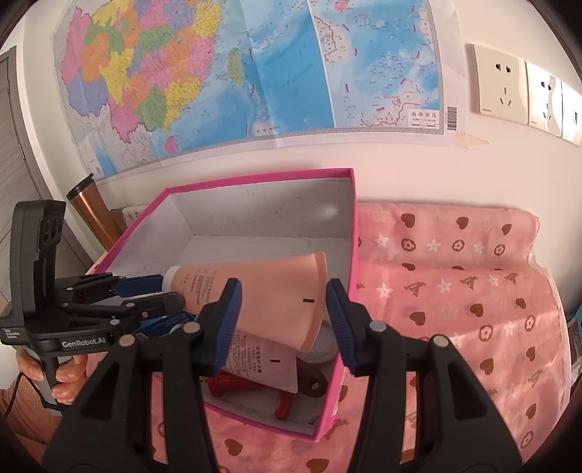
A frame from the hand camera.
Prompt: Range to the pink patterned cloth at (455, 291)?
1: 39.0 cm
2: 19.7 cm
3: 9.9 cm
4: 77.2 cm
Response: 2

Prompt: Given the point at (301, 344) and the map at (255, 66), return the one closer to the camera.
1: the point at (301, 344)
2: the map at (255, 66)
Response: 1

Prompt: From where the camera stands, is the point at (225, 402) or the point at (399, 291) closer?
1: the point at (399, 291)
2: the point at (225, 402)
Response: 2

